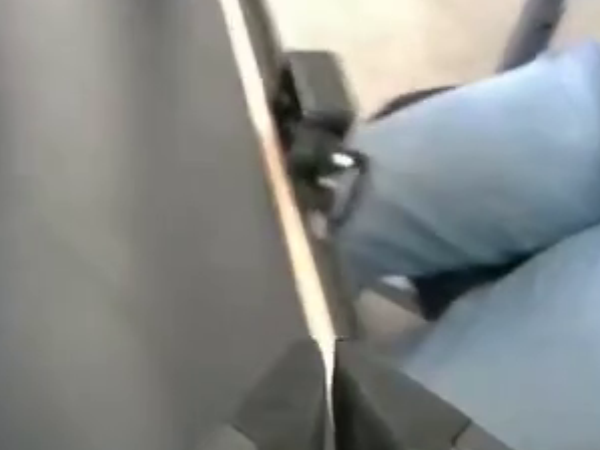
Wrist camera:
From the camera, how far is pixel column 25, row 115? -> approx. 340 millimeters
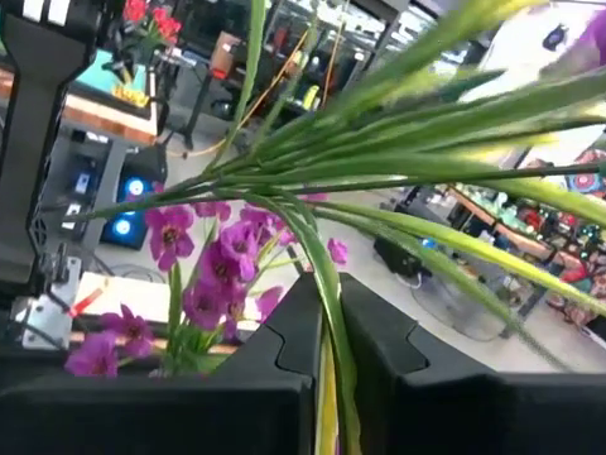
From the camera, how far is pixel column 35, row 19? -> approx. 331 millimeters
